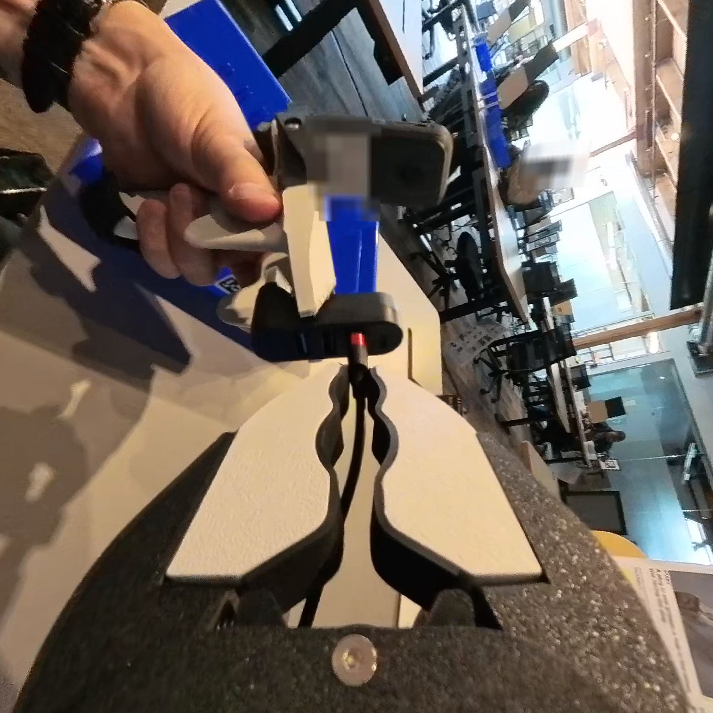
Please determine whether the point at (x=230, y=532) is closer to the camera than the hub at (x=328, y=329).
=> yep
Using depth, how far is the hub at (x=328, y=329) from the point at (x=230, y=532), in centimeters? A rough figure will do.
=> about 9 cm
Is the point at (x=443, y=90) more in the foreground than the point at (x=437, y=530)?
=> nope
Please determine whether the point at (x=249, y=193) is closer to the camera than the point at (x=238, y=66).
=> yep
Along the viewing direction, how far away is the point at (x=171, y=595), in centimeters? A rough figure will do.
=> about 6 cm
